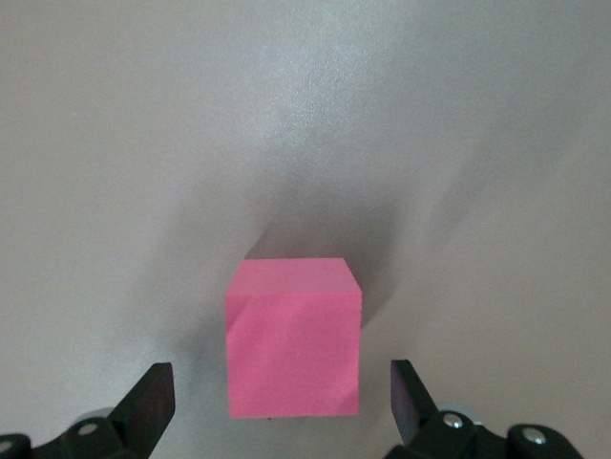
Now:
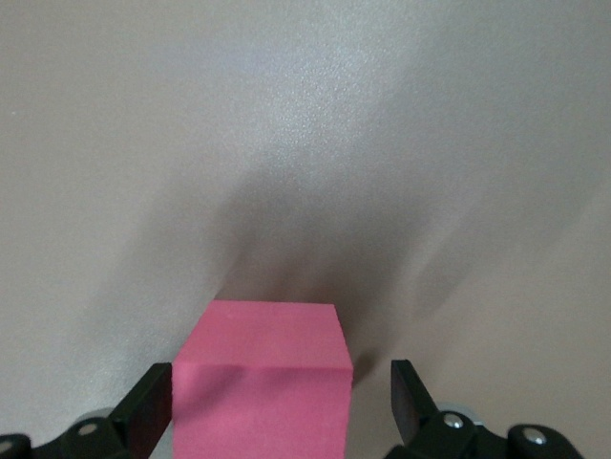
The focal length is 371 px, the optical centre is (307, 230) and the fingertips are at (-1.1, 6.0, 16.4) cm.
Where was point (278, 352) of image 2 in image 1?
[302, 286]
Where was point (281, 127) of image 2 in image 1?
[292, 113]
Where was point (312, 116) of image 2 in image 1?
[317, 102]
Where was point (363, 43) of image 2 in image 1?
[356, 40]
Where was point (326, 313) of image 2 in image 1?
[337, 263]
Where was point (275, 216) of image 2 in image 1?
[291, 187]
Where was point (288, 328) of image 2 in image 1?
[308, 273]
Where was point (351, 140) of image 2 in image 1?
[351, 120]
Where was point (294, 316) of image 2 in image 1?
[312, 266]
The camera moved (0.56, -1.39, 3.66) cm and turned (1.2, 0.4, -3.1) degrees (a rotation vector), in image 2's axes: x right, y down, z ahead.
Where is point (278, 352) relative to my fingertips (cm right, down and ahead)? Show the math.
In image 1: (302, 286)
Lens distortion: small
Without the rotation = (302, 286) rotated by (-1.2, -0.4, 3.1) degrees = (296, 294)
Disparity in y = 294 - 352 = -58 px
Pixels from centre = 294 - 230 = 64 px
Depth = (focal length × move down - pixels from centre × move ahead) / disparity = (371 × (-1.39) - 64 × 3.66) / (-58) = (-515.69 - 234.24) / (-58) = -749.93 / (-58) = 12.9 cm
Right of the camera = (x - centre x) × depth / focal length = (278 - 307) × 12.9 / 371 = -1.0 cm
Down from the camera = (y - centre y) × depth / focal length = (352 - 230) × 12.9 / 371 = 4.2 cm
Offset = (right, down, depth) - fingertips = (-1.0, 4.2, 12.9) - (-1.1, 6.0, 16.4) = (0.1, -1.8, -3.5) cm
Between the fingers? no
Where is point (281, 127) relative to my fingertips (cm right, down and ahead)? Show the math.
In image 1: (292, 113)
Lens distortion: small
Without the rotation = (292, 113) rotated by (-1.2, -0.4, 3.1) degrees = (296, 121)
Disparity in x = 296 - 281 = 15 px
Pixels from centre = 296 - 307 = -11 px
Depth = (focal length × move right - pixels from centre × move ahead) / disparity = (371 × 0.56 - (-11) × 3.66) / 15 = (207.76 - (-40.26)) / 15 = 248.02 / 15 = 16.5 cm
Right of the camera = (x - centre x) × depth / focal length = (281 - 307) × 16.5 / 371 = -1.2 cm
Down from the camera = (y - centre y) × depth / focal length = (127 - 230) × 16.5 / 371 = -4.6 cm
Offset = (right, down, depth) - fingertips = (-1.2, -4.6, 16.5) - (-1.1, 6.0, 16.4) = (-0.1, -10.6, 0.1) cm
Between the fingers? no
